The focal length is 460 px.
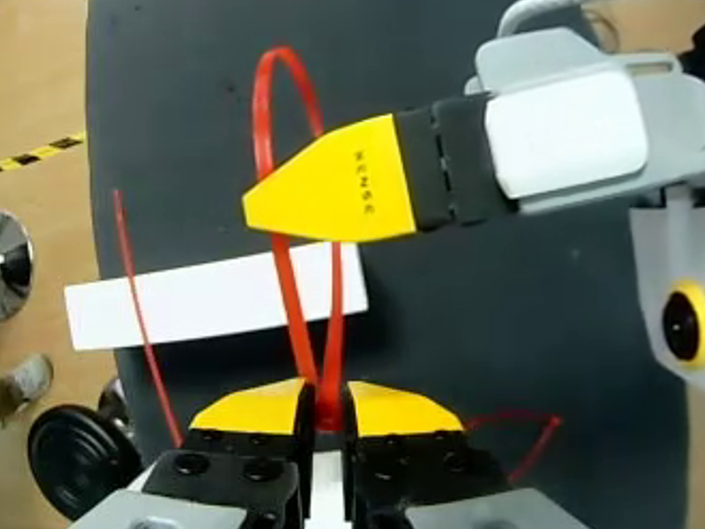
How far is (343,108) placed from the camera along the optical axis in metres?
0.492

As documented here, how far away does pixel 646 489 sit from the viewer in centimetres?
47.6

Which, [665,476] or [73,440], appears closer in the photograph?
[665,476]

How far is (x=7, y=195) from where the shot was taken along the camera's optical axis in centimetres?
126.3

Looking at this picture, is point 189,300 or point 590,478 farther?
point 590,478

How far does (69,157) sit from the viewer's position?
127.0 cm

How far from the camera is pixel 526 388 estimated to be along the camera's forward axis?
1.583ft

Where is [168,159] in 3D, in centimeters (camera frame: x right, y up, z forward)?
(-21.4, 11.7, 48.6)

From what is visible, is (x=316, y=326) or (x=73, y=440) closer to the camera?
(x=316, y=326)

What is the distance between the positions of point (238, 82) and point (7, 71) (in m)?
1.534

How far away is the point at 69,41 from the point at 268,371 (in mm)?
1542

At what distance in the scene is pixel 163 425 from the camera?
0.475 meters

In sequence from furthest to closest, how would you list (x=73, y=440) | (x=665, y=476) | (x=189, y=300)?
(x=73, y=440), (x=665, y=476), (x=189, y=300)

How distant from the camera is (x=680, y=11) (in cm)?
133.0

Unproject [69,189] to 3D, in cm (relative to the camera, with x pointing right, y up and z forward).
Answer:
(-92.6, 21.3, 126.8)

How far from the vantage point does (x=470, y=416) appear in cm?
48.1

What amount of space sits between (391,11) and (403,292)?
13.40 inches

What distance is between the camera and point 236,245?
1.589 feet

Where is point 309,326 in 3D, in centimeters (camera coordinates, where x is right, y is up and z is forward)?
(-4.5, -6.7, 48.0)

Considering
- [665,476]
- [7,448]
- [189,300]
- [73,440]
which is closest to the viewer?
[189,300]

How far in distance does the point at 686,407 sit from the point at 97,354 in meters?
1.474

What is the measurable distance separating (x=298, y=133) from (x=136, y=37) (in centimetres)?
26.9

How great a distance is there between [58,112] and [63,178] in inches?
9.86
